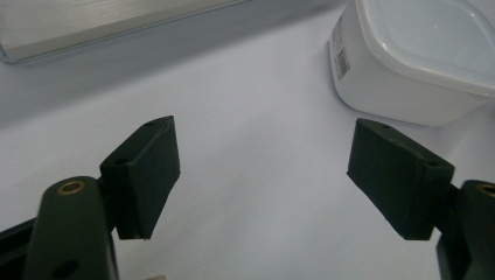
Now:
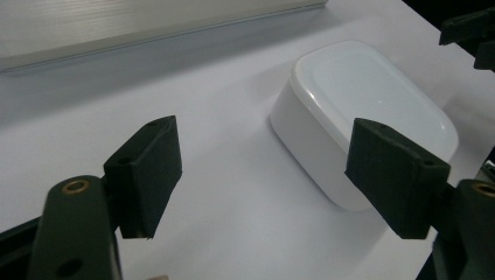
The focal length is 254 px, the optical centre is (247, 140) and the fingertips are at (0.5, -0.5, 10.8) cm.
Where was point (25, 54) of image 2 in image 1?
[36, 42]
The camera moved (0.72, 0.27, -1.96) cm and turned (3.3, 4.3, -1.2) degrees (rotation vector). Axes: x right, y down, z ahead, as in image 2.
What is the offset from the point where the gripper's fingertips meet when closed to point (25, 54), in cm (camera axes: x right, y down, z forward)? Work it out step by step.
In image 1: (36, 42)
Lens distortion: small
Without the rotation = (36, 42) rotated by (-3.3, -4.3, 1.2) degrees = (9, 48)
Disparity in x = 9 − 25 = -16 px
Pixels from centre = 9 − 247 = -238 px
Depth = (focal length × move right − pixels from centre × move ahead) ÷ disparity = (254 × 0.72 − (-238) × (-1.96)) ÷ (-16) = (182.88 − 466.48) ÷ (-16) = -283.6 ÷ (-16) = 17.7 cm
Right of the camera ≈ -15.7 cm
Down from the camera ≈ -6.1 cm
Offset = (right, down, depth) − fingertips = (-15.7, -6.1, 17.7) − (0.5, -0.5, 10.8) = (-16.2, -5.6, 6.9) cm
Would the fingertips close on that exact spot? no
